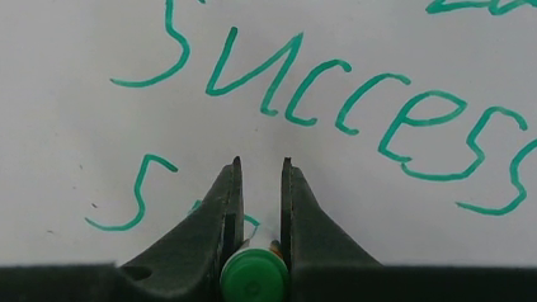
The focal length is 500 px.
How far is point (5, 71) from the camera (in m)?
0.203
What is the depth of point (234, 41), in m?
0.182
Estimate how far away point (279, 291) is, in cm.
7.2
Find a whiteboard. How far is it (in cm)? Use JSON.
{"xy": [423, 1], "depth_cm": 16.5}
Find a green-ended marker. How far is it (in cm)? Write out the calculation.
Pixel: (255, 273)
Opposite edges: (221, 290), (286, 268)
Size in the image = √((286 - 221)² + (290 - 268)²) = 69 px
Physical size ≈ 1.0 cm
Depth = focal length × physical size / size in the image = 500 × 1.0 / 69 = 7.2 cm
